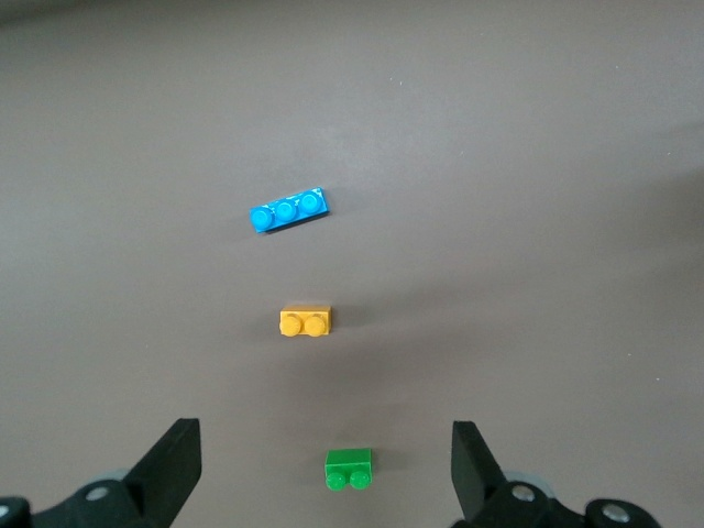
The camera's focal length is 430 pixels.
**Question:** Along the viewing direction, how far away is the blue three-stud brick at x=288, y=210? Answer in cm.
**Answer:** The depth is 52.6 cm.

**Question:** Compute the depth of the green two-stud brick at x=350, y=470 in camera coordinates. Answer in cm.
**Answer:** The depth is 57.4 cm.

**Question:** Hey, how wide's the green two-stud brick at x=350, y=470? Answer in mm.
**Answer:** The green two-stud brick at x=350, y=470: about 64 mm.

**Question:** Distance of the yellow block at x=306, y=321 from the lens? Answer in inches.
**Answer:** The camera is 21.4 in from the yellow block at x=306, y=321.

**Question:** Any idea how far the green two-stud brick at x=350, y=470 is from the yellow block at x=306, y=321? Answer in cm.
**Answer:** roughly 21.4 cm

